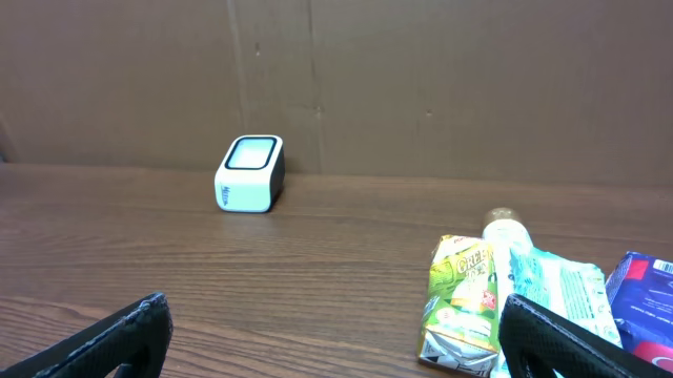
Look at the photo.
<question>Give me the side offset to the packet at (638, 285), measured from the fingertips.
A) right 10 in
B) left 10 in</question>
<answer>A)</answer>
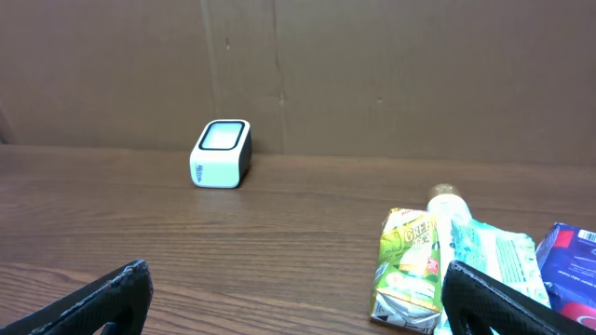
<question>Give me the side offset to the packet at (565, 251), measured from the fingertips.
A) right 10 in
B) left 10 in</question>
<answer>A)</answer>
